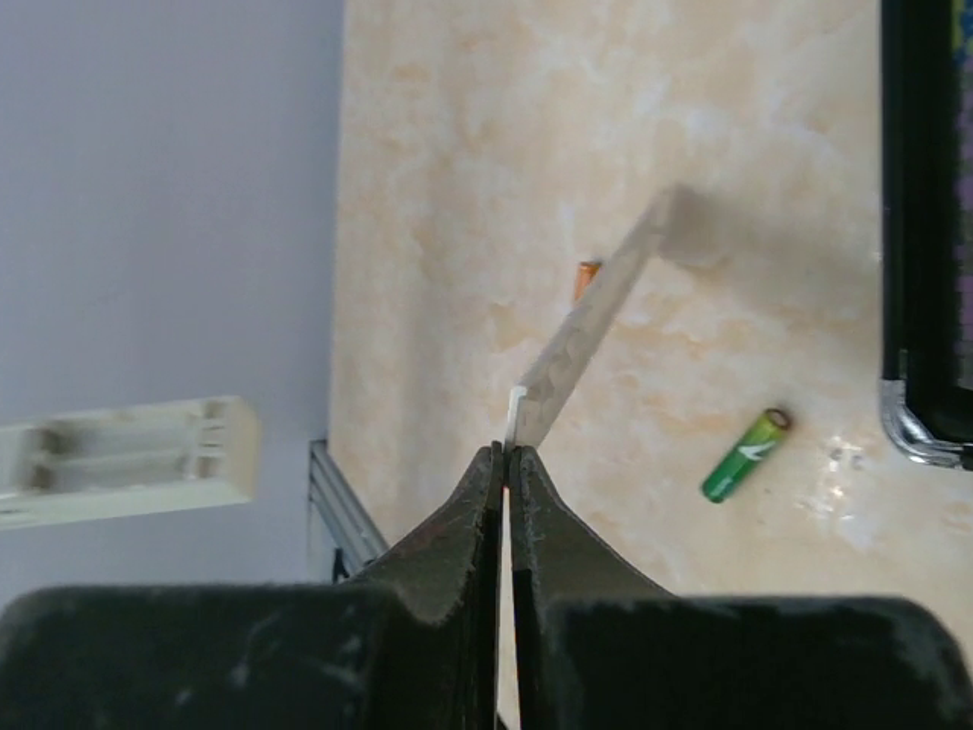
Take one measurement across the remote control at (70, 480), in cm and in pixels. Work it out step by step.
Actual size ~ 3.3 cm
Endpoints: (64, 415), (75, 522)
Size in pixels = sqrt((75 - 64)**2 + (522 - 415)**2) = 108 px
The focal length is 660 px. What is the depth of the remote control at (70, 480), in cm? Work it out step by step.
Distance = focal length * actual size / size in pixels = 660 * 3.3 / 108 = 20.2 cm
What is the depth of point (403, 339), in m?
0.503
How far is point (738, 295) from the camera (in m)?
0.236
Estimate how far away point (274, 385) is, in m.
0.708
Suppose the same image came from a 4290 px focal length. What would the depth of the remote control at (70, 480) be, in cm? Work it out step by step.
Distance = focal length * actual size / size in pixels = 4290 * 3.3 / 108 = 131.1 cm
